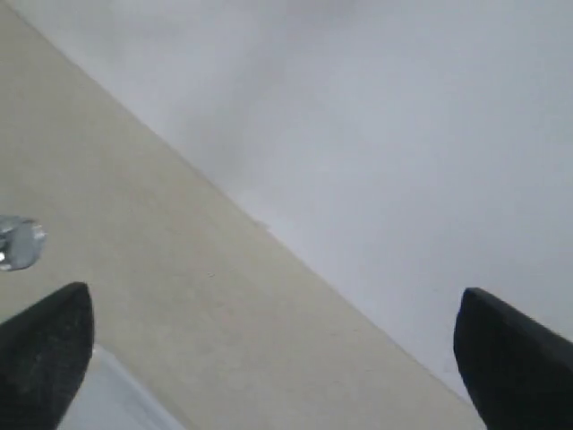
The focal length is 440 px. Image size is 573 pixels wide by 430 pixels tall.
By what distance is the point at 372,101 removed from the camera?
45.6 centimetres

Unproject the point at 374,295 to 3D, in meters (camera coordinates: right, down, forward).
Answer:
(0.113, 0.126, 0.556)

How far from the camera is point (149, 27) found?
538 millimetres

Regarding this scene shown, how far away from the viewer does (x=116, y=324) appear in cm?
41.4

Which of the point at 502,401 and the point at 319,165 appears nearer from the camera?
the point at 502,401

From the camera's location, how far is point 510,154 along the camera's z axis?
0.421 m

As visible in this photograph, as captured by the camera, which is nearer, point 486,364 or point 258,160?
point 486,364

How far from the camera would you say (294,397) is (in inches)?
17.87

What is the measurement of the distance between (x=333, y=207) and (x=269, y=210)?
88 millimetres

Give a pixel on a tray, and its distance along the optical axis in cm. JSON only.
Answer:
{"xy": [117, 399], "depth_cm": 36.8}

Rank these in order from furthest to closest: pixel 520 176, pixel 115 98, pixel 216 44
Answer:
1. pixel 115 98
2. pixel 216 44
3. pixel 520 176

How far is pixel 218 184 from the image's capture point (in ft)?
1.939

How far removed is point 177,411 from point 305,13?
15.51 inches

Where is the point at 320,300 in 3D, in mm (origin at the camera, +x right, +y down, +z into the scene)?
(45, 137, 571)

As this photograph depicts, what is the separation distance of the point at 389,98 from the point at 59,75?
461mm

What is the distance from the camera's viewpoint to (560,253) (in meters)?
0.441

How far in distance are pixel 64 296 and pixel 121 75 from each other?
1.773 ft

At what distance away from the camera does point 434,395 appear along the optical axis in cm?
55.6
